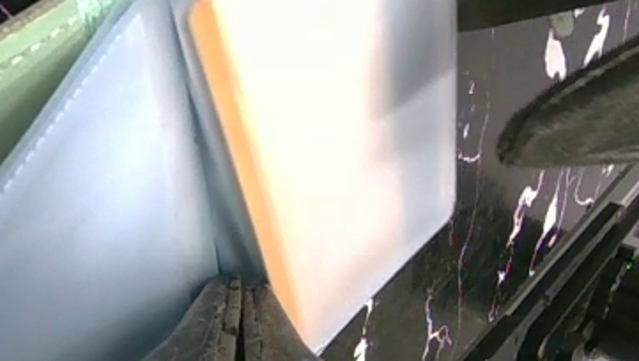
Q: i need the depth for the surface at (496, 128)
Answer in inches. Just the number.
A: 9.8
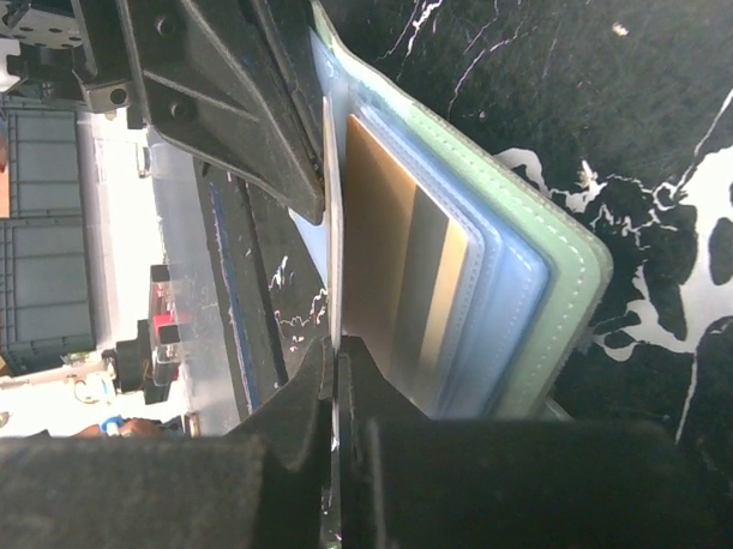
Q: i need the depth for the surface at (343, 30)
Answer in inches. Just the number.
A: 7.6
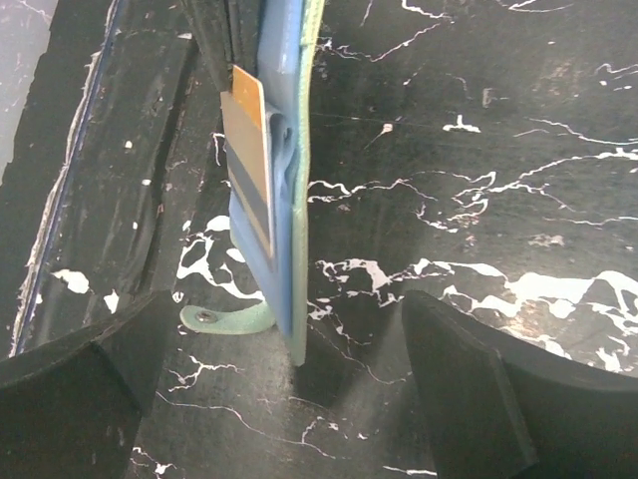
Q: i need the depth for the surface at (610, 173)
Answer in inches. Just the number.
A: 7.5
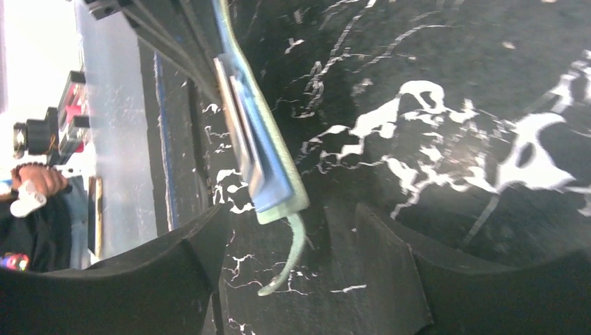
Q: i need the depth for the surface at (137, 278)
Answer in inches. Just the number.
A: 2.5
